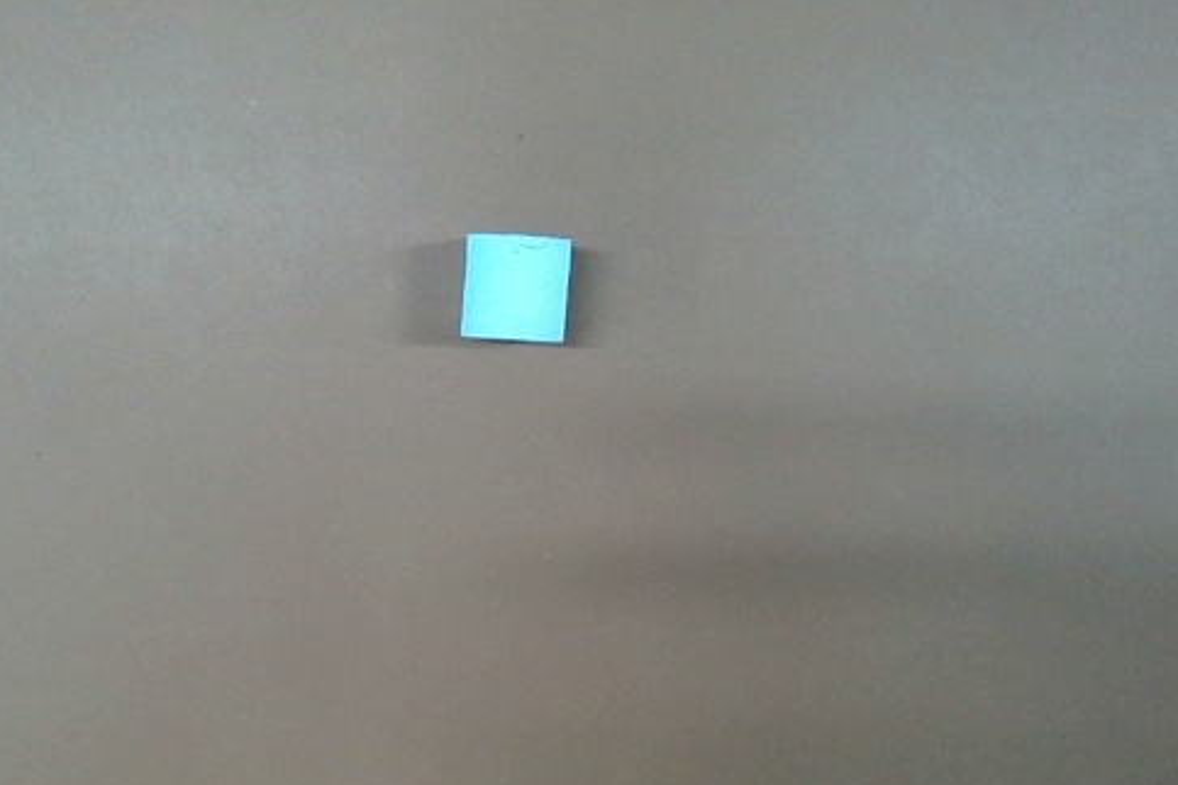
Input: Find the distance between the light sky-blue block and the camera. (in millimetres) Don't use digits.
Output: five hundred fifty-six millimetres
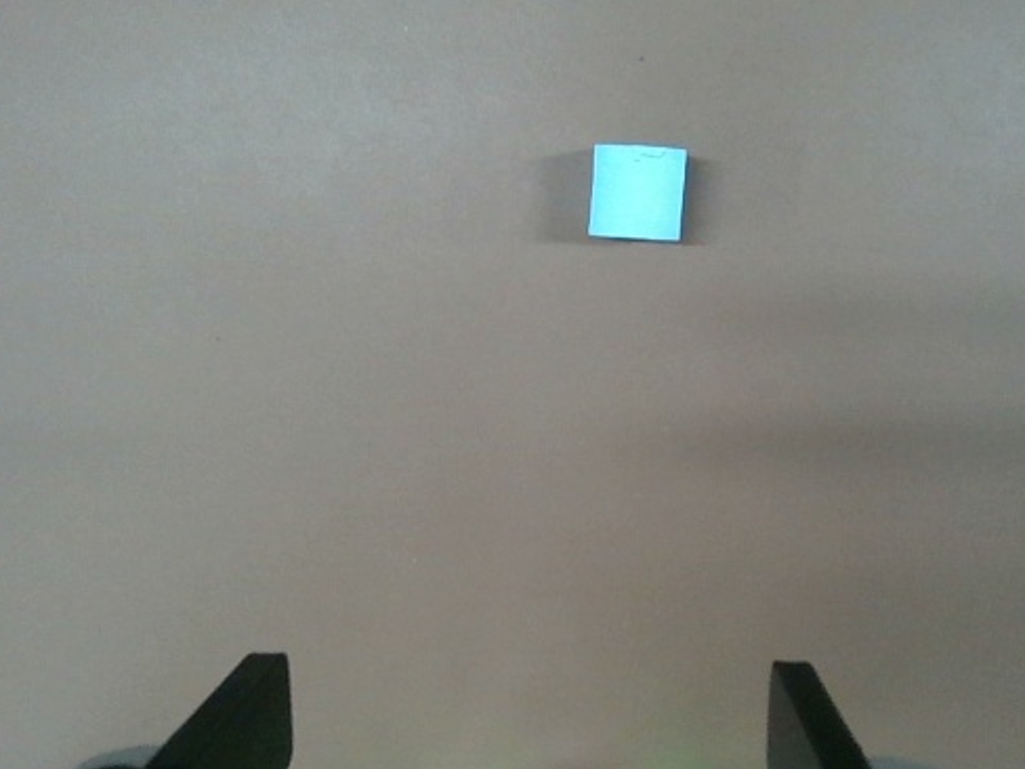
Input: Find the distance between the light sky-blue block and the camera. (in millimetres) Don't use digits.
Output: five hundred forty-one millimetres
